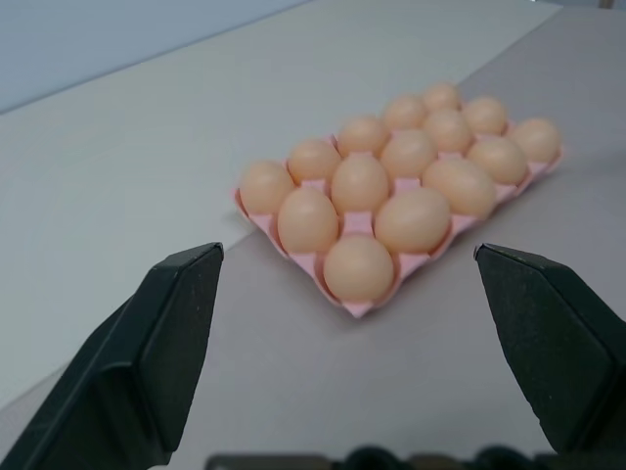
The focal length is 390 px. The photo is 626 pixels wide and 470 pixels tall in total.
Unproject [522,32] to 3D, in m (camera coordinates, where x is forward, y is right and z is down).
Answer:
(0.518, 0.287, -0.280)

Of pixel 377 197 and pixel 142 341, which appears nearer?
pixel 142 341

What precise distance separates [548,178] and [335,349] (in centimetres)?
23.0

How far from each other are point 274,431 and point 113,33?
1.733ft

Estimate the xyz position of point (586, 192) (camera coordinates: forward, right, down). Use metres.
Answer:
(0.294, 0.212, -0.034)

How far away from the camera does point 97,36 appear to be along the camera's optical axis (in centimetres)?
47.9

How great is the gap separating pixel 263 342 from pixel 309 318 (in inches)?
1.19

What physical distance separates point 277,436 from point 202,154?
261 mm

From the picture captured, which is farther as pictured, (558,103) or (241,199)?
(558,103)

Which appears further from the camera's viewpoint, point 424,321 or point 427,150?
point 427,150

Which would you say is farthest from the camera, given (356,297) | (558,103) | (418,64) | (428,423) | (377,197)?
(418,64)

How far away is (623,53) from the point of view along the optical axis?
1.499 feet

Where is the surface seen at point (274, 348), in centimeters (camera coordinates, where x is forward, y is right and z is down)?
(21.6, -2.2, 6.3)

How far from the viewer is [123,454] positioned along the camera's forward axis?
0.063 metres

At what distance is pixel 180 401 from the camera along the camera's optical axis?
0.075 m

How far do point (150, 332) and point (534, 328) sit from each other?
75 mm

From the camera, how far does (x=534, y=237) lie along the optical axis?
0.266 m

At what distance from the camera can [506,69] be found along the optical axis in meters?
0.446

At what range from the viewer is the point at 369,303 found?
0.208 meters

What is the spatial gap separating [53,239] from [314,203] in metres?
0.207

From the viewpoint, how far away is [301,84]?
447mm

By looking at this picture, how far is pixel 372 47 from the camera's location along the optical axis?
1.679ft

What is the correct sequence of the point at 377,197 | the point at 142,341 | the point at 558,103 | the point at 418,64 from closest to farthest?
the point at 142,341 < the point at 377,197 < the point at 558,103 < the point at 418,64
